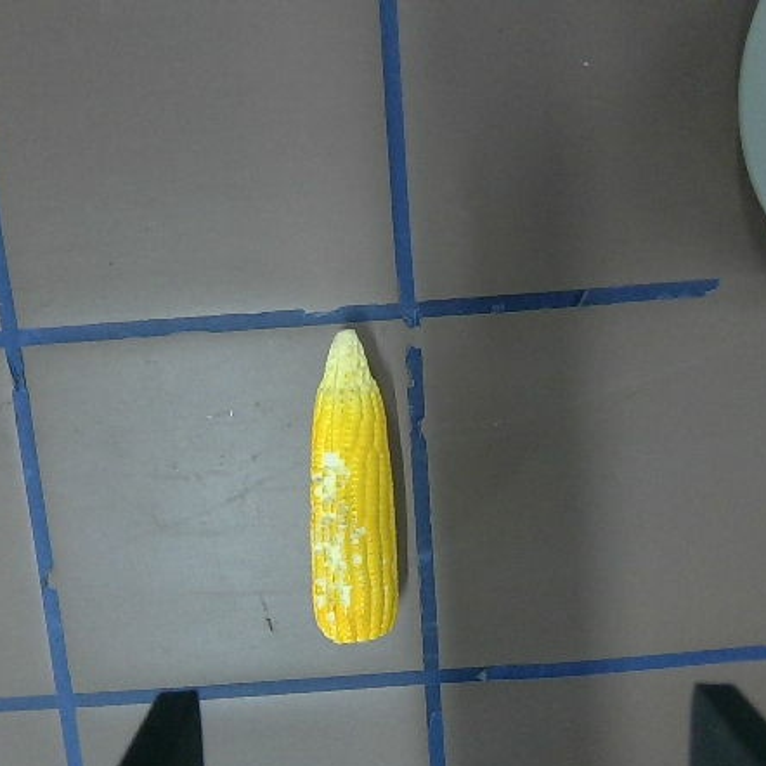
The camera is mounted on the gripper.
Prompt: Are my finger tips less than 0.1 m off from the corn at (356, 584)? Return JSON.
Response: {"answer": false}

